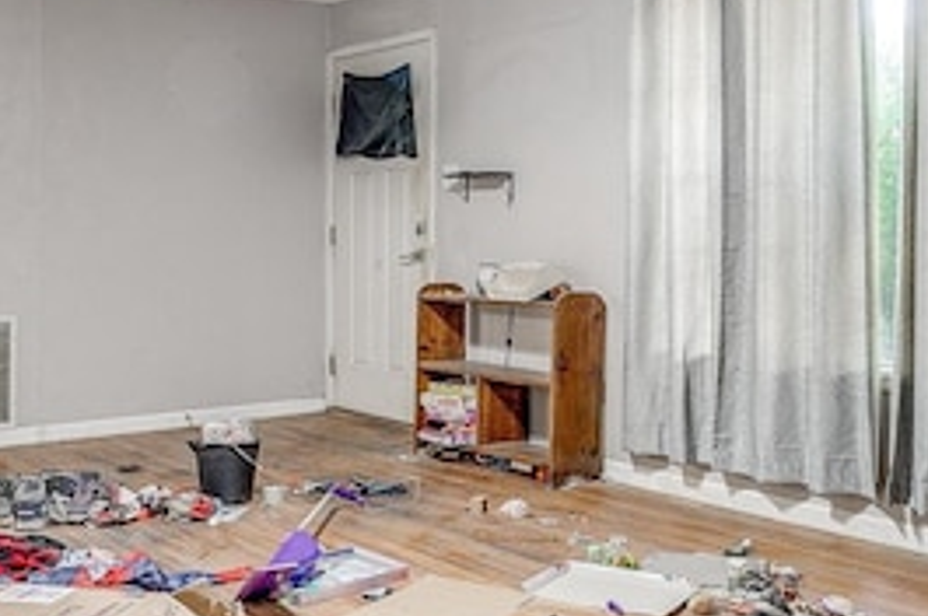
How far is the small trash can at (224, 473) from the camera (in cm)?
446.9
